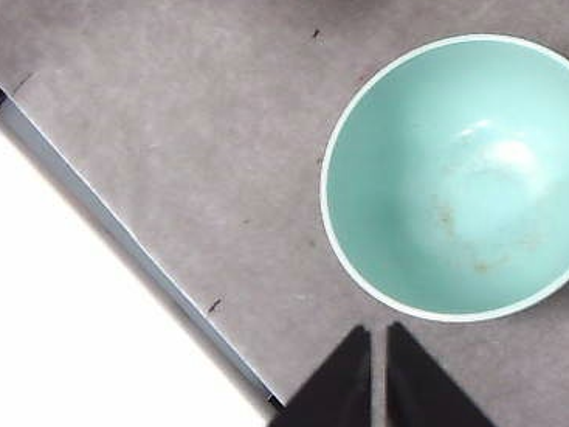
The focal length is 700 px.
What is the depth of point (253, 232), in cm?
36.6
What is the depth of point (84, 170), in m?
0.421
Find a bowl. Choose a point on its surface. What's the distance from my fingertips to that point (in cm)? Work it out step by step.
Where the fingertips would meet: at (380, 347), depth ~ 12.3 cm
Bowl: at (472, 166), depth ~ 33.5 cm
Forward = object depth - fingertip depth = 33.5 - 12.3 = 21.2 cm
Right of the fingertips ~ 4.6 cm
Down from the fingertips ~ -3.6 cm
Straight-line distance = sqrt(forward**2 + right**2 + down**2) = sqrt(21.2**2 + 4.6**2 + (-3.6)**2) = 22.0 cm
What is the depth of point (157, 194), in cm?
39.5
